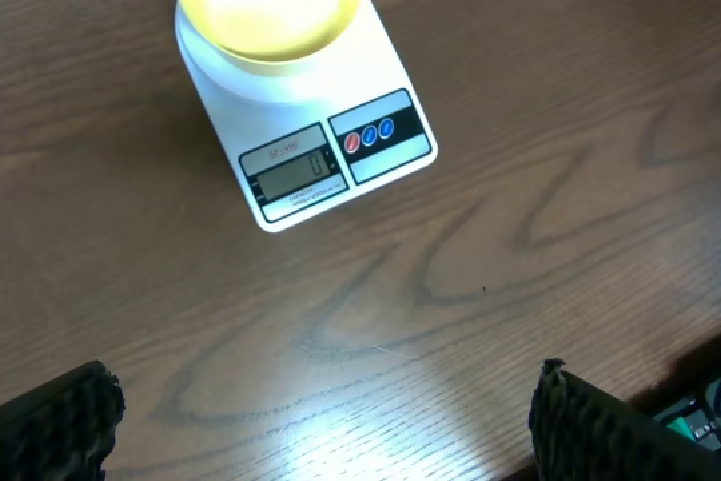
- Should you shift left or right to be lined up with the pale yellow bowl at (269, 34)?
= left
- Side offset from my fingertips to the white scale at (322, 128) in millimeters? Number only. Count right as positive.
= -6
- How far in front of the end effector tip, along its axis, is the white scale at (322, 128) in millimeters? Number only.
= 259
- How far past the fingertips, in the pointing direction, is the pale yellow bowl at (269, 34) in millimeters? Number only.
= 271
- Looking at the wrist camera feed, what's the up/down separation between the pale yellow bowl at (269, 34) and the gripper's pointing line in millimeters? Number only. Use signs: + is up.
= 69
